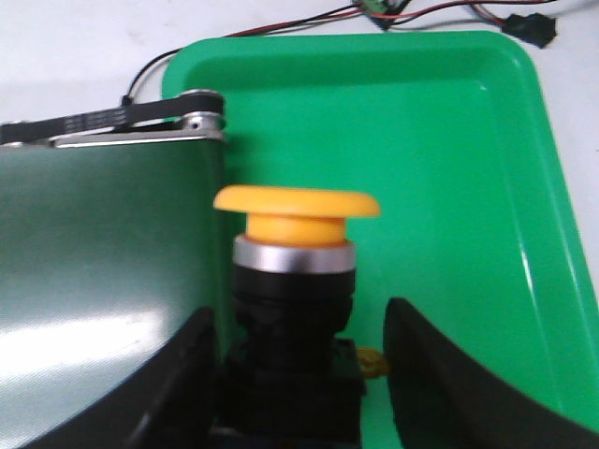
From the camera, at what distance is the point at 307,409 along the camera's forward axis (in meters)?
0.089

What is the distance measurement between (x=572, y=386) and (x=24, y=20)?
42.4 cm

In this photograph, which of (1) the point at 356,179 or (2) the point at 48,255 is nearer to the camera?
(2) the point at 48,255

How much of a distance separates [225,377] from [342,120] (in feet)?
0.841

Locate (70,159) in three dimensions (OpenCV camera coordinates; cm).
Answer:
(-10.9, -2.6, 22.3)

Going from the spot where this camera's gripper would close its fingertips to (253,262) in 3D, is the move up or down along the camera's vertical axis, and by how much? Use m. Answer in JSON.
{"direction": "up", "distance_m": 0.022}

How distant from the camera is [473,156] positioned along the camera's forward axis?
0.339 metres

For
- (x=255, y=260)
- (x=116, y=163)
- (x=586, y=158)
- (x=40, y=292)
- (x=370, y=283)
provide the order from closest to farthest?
(x=255, y=260) < (x=40, y=292) < (x=116, y=163) < (x=370, y=283) < (x=586, y=158)

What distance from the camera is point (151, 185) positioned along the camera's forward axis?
228 mm

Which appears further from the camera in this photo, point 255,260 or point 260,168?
point 260,168

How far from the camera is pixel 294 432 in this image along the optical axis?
0.090 m

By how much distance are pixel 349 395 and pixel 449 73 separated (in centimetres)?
30.9

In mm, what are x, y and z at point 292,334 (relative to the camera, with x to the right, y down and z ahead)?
(-1, 24, 91)

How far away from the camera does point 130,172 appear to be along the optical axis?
0.746 ft

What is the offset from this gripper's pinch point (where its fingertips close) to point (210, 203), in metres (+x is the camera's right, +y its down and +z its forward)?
(-0.047, -0.037, 0.115)

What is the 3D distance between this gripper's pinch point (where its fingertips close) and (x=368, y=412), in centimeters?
19.1

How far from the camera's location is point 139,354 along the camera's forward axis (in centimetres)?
20.8

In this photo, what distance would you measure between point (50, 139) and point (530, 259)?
0.303 metres

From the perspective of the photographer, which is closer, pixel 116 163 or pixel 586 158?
pixel 116 163

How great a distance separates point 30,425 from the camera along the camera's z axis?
0.193 m

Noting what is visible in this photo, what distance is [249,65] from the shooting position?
304 mm

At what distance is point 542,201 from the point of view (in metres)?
0.309

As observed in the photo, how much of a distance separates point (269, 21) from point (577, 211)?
0.267 meters

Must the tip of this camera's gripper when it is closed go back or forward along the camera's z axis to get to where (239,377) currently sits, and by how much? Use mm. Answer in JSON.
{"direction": "back", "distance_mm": 24}

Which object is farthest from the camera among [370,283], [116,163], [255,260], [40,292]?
[370,283]

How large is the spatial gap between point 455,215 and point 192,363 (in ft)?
0.891

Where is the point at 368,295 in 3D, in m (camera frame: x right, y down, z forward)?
(0.047, 0.053, 0.300)
